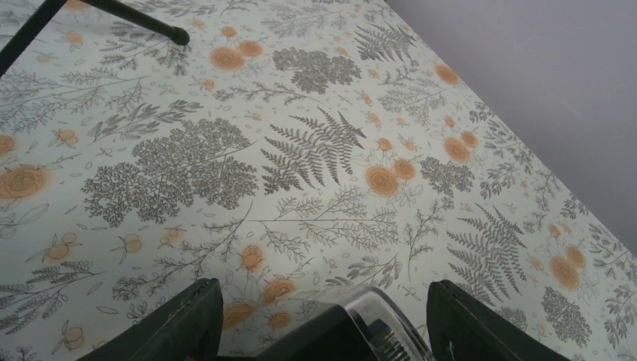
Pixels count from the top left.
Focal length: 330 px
[request] Say the depth of the spot at <366, 81>.
Options: 17.5 cm | 46.4 cm | 10.7 cm | 28.5 cm
[reply] 46.4 cm
[request] Tell me the distance between the spot at <600, 128> and the spot at <366, 81>.
Options: 20.1 cm | 36.2 cm
[reply] 36.2 cm
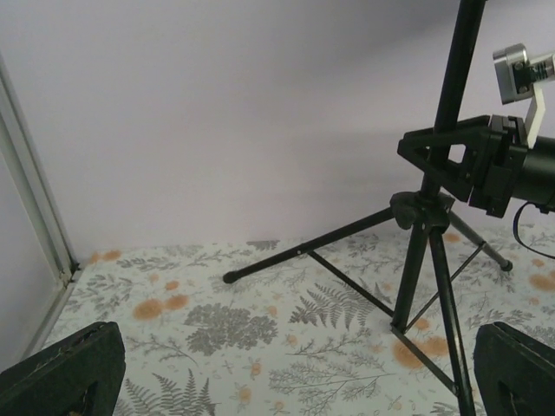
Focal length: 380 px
[request] Say the depth of the spot at <296, 228>.
Options: 43.8 cm | 28.3 cm | 105.1 cm | 67.8 cm
[reply] 67.8 cm
[request] Tell me the distance between the spot at <474, 204> and the spot at <249, 284>.
Options: 54.1 cm | 36.3 cm
[reply] 36.3 cm
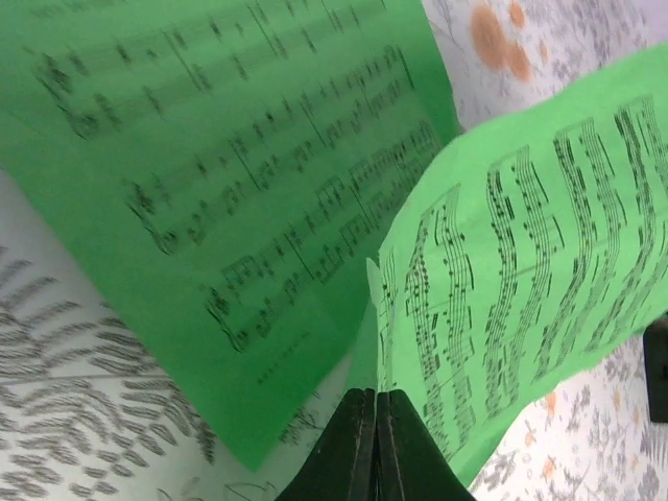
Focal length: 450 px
[request] Say the depth of the spot at <355, 230>.
Options: 21.0 cm | 42.8 cm
[reply] 21.0 cm
[request] Tell me the distance between the spot at <268, 355> and the spot at <355, 230>.
Options: 10.2 cm | 6.9 cm
[reply] 6.9 cm
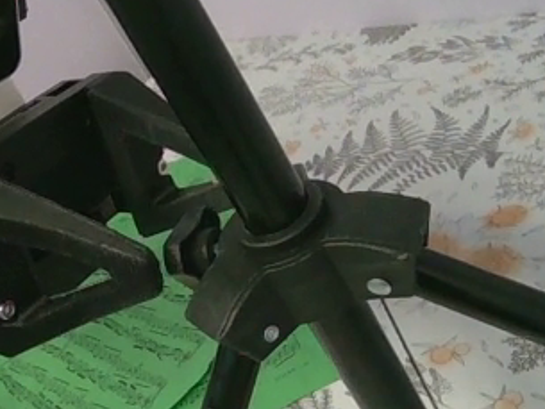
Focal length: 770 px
[request] Say the depth of the spot at <115, 143>.
Options: 58.2 cm | 29.2 cm
[reply] 29.2 cm
[request] Tell me the distance between the spot at <43, 222> and the spot at <336, 363>.
Options: 19.6 cm | 9.7 cm
[reply] 9.7 cm
